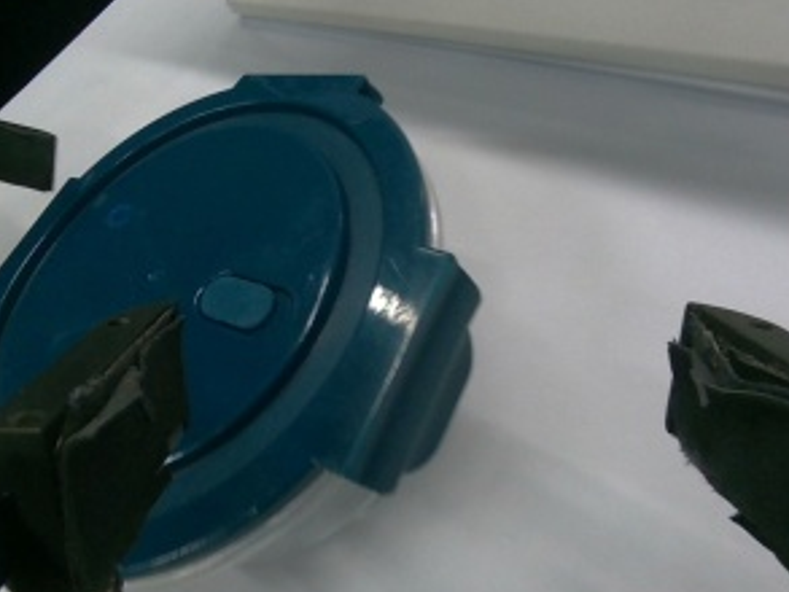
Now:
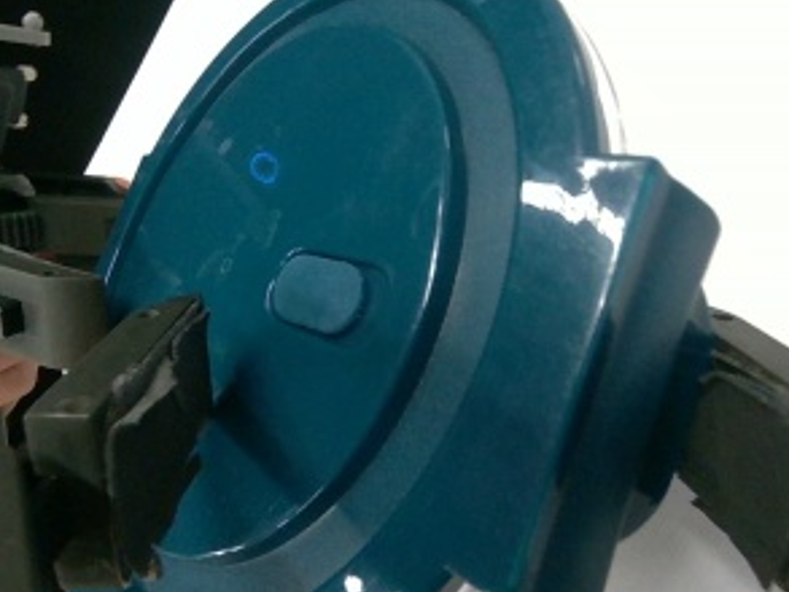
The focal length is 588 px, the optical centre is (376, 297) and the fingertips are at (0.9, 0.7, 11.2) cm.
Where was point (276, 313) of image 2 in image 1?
[201, 312]
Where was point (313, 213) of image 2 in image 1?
[241, 250]
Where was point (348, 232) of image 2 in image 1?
[266, 266]
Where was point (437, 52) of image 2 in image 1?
[340, 166]
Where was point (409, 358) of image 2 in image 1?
[299, 348]
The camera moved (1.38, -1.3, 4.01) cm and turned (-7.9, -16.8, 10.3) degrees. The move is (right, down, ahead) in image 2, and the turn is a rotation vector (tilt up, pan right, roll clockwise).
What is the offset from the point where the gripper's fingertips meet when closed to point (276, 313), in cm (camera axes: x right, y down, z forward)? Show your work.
Same point in image 1: (201, 312)
Lens distortion: small
With the camera's turn undone = (201, 312) rotated by (7.9, 16.8, -10.3) degrees = (375, 246)
Shift in x = 375 - 276 = 99 px
Pixels from centre = 375 - 376 = -1 px
Depth = (focal length * move right - pixels from centre * move ahead) / shift = (588 * 1.38 - (-1) * 4.01) / 99 = (811.44 - (-4.01)) / 99 = 815.45 / 99 = 8.2 cm
Right of the camera = (x - centre x) * depth / focal length = (276 - 376) * 8.2 / 588 = -1.4 cm
Down from the camera = (y - centre y) * depth / focal length = (313 - 297) * 8.2 / 588 = 0.2 cm
Offset = (right, down, depth) - fingertips = (-1.4, 0.2, 8.2) - (0.9, 0.7, 11.2) = (-2.3, -0.5, -3.0) cm
Between the fingers? maybe
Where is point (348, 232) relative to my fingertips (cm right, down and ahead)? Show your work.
Same point in image 1: (266, 266)
Lens distortion: small
With the camera's turn undone = (266, 266) rotated by (7.9, 16.8, -10.3) degrees = (428, 189)
Shift in x = 428 - 348 = 80 px
Pixels from centre = 428 - 376 = 52 px
Depth = (focal length * move right - pixels from centre * move ahead) / shift = (588 * 1.38 - 52 * 4.01) / 80 = (811.44 - 208.52) / 80 = 602.92 / 80 = 7.5 cm
Right of the camera = (x - centre x) * depth / focal length = (348 - 376) * 7.5 / 588 = -0.4 cm
Down from the camera = (y - centre y) * depth / focal length = (232 - 297) * 7.5 / 588 = -0.8 cm
Offset = (right, down, depth) - fingertips = (-0.4, -0.8, 7.5) - (0.9, 0.7, 11.2) = (-1.3, -1.5, -3.7) cm
Between the fingers? no
